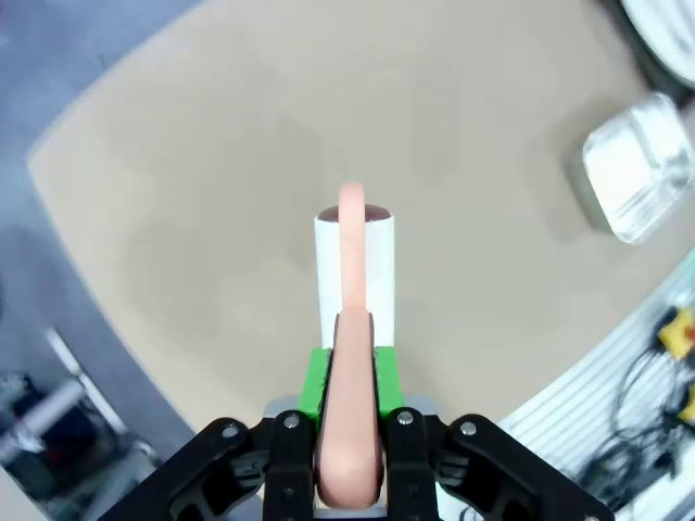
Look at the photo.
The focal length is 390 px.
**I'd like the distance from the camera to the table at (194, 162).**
About 0.37m.

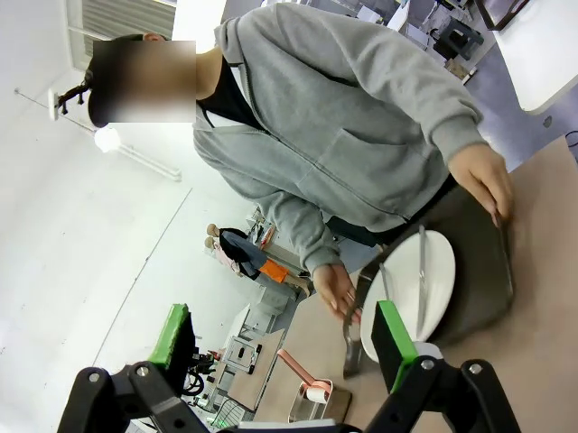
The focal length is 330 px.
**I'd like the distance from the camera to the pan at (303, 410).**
About 0.72m.

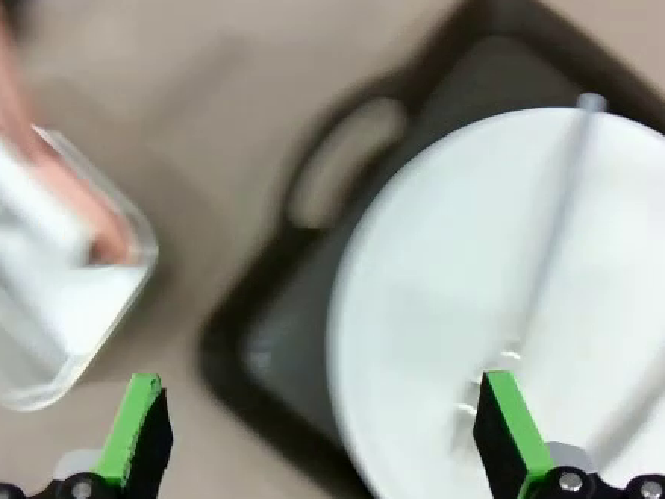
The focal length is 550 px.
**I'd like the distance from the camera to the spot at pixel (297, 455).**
About 0.28m.

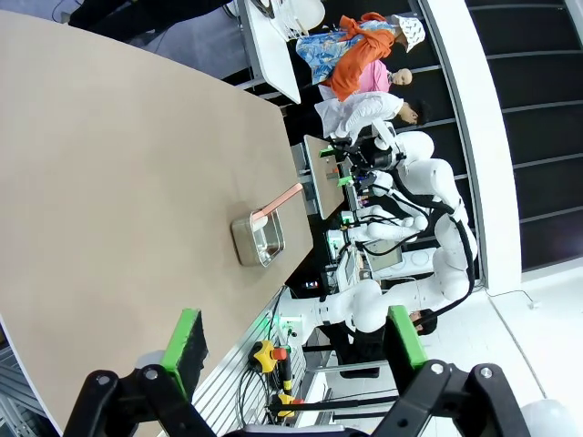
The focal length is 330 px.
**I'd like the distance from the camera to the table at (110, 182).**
About 0.41m.

